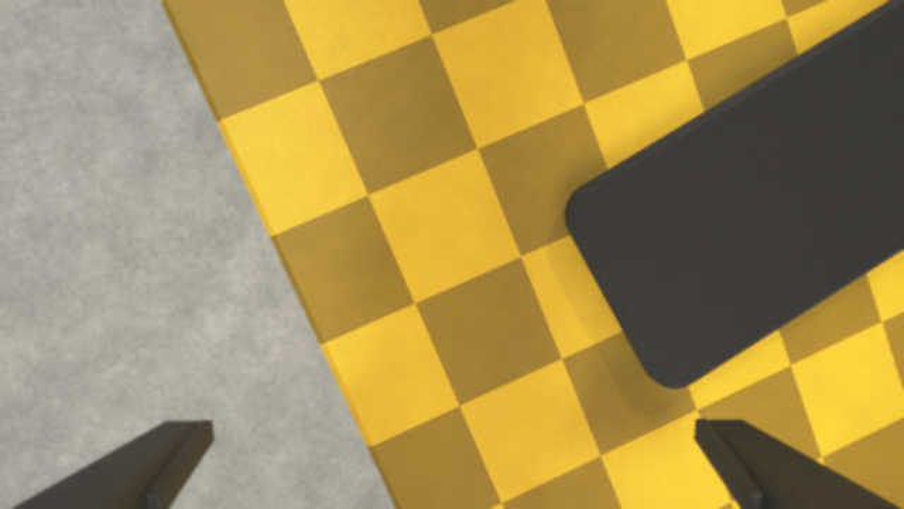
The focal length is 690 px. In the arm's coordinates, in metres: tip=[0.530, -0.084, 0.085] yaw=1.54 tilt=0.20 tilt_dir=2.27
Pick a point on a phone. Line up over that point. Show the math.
Phone: pixel (753, 204)
Spot straight below the gripper: (411, 327)
Gap right in the image ≈ 0.106 m
Gap up in the image ≈ 0.037 m
Image right, in the arm's axes = (cos(yaw), sin(yaw)) = (cos(1.54), sin(1.54)) = (0.031, 1.000)
Image up, in the arm's axes = (-sin(yaw), cos(yaw)) = (-1.000, 0.031)
Move = gap right * image right + gap up * image up = 0.106 * (0.031, 1.000) + 0.037 * (-1.000, 0.031) = (-0.034, 0.107) m
New position = tip + move = (0.530, -0.084) + (-0.034, 0.107) = (0.496, 0.023) m
Distance to move = sqrt((-0.034)^2 + 0.107^2) = 0.112 m
Lined up to begin with (within 0.02 m)? 0.112 >= 0.02, so no
